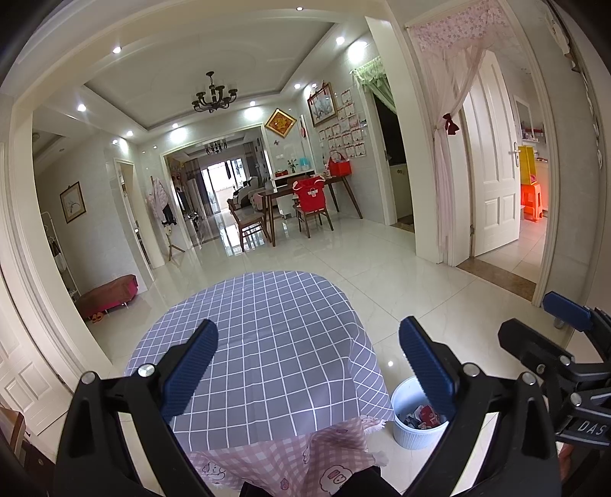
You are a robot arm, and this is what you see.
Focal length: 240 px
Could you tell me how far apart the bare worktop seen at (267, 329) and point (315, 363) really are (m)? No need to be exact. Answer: My estimate is 0.16 m.
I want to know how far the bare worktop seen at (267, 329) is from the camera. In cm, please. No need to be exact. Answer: 48 cm or so.
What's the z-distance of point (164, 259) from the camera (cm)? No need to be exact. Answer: I'd estimate 387 cm.
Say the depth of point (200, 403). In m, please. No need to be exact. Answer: Somewhere near 0.30 m.
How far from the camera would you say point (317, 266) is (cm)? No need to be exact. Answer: 236 cm, roughly.
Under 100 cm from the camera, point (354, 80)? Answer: No
